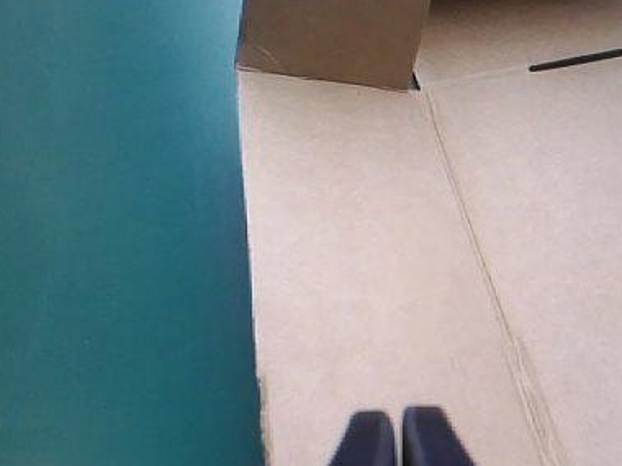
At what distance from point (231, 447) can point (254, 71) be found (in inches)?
9.14

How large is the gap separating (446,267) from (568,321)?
0.057 metres

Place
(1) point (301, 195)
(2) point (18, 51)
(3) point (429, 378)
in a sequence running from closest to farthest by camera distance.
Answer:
(3) point (429, 378) → (1) point (301, 195) → (2) point (18, 51)

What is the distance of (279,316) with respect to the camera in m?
0.339

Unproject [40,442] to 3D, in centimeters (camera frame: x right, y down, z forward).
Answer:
(-10.1, 7.9, 31.6)

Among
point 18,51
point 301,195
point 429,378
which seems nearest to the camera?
point 429,378

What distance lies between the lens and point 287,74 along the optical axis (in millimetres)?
452

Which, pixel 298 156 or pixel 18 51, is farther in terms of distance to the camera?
pixel 18 51

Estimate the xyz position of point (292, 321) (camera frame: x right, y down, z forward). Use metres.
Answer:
(-0.008, 0.037, 0.336)

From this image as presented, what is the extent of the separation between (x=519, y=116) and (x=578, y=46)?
0.069 metres

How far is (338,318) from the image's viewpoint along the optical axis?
13.10 inches

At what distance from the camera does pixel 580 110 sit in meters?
0.401

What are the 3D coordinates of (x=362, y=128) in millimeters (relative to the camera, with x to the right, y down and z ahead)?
(27, -54, 420)

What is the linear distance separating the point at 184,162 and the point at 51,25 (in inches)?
7.31

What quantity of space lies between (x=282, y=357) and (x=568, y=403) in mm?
112

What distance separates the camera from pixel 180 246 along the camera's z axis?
0.380m

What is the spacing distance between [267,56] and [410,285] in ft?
0.564

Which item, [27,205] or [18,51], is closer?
[27,205]

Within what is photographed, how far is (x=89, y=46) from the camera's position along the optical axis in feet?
1.705

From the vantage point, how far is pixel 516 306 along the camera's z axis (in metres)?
0.321

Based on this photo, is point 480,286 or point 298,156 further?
point 298,156

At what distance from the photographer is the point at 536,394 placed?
0.291 meters

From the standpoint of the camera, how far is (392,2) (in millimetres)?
407
